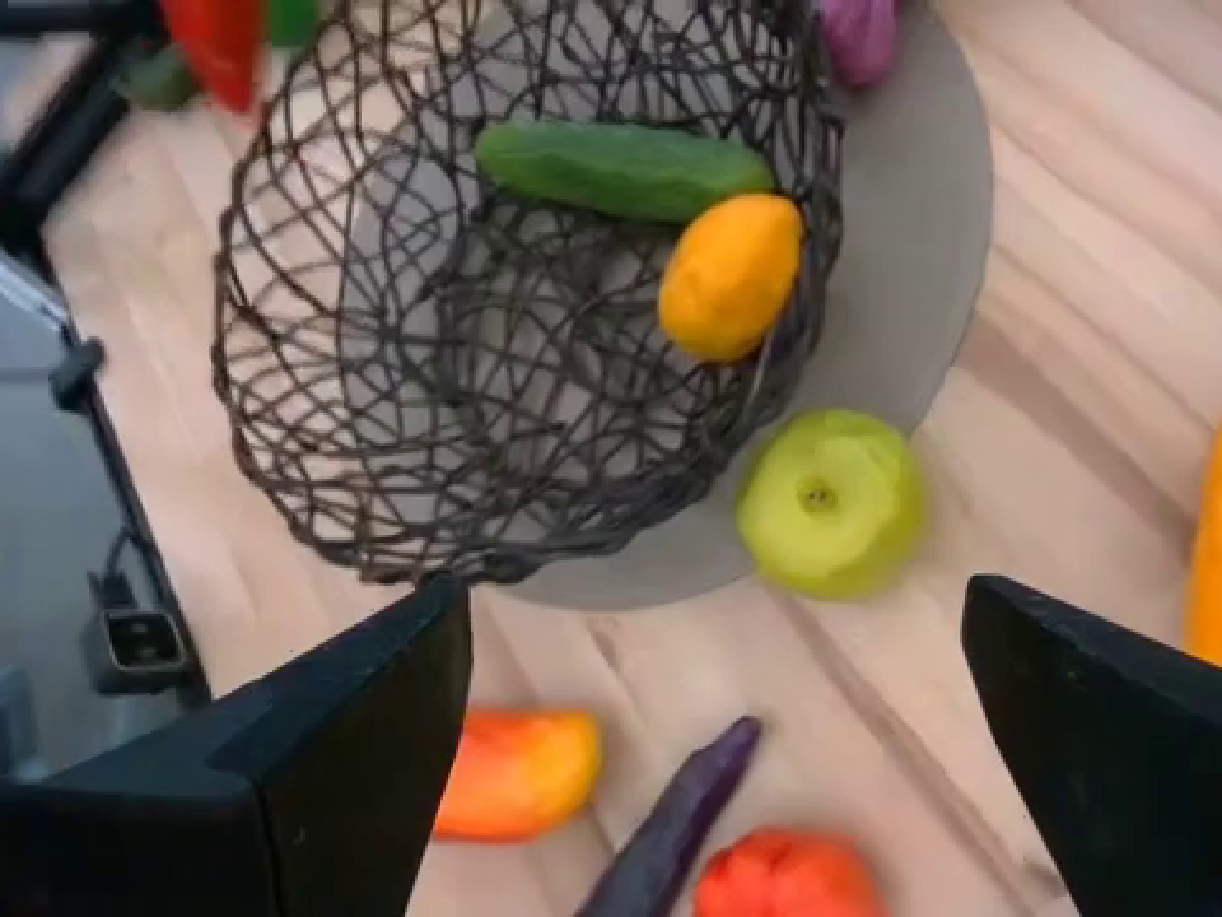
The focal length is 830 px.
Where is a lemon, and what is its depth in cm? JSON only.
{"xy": [731, 271], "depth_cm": 33.0}
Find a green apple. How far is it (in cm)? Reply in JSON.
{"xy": [828, 500], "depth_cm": 30.3}
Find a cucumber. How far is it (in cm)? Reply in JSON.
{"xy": [619, 169], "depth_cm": 39.5}
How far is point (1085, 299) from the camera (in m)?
0.333
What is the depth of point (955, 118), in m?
0.368
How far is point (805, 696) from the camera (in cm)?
35.2
